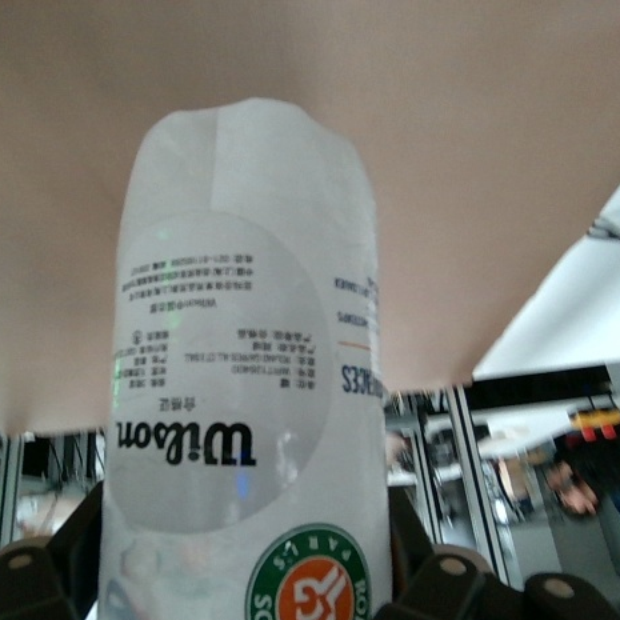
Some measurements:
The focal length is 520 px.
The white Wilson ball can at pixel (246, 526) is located 2.4 in from the end effector's fingertips.
